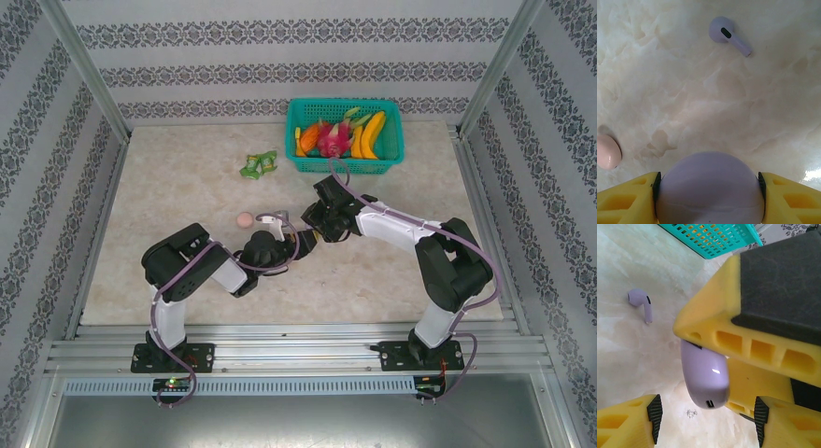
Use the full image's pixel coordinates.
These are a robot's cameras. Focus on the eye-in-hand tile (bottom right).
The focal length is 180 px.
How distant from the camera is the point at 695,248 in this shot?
33.5cm

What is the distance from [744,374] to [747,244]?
303mm

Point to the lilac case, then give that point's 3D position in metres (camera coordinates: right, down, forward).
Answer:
(704, 375), at (-0.002, 0.016, 0.076)

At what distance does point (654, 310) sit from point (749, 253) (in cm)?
13.5

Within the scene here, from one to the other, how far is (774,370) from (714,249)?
0.33m

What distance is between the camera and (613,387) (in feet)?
0.40

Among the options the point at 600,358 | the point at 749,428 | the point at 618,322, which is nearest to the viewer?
the point at 600,358

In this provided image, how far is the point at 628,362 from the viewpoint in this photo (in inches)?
5.43

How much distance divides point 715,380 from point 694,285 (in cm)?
23.3

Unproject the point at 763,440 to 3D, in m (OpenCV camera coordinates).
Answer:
(0.025, 0.047, 0.082)

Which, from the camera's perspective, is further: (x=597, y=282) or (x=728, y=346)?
(x=597, y=282)

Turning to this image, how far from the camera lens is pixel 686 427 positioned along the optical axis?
0.508 ft

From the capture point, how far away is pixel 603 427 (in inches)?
2.69

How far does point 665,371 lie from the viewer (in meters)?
0.16

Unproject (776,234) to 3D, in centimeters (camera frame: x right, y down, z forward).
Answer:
(23.4, -35.4, 63.7)

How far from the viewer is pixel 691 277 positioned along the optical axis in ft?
0.94

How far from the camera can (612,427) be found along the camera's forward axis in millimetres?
72

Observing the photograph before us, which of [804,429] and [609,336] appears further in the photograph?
[609,336]
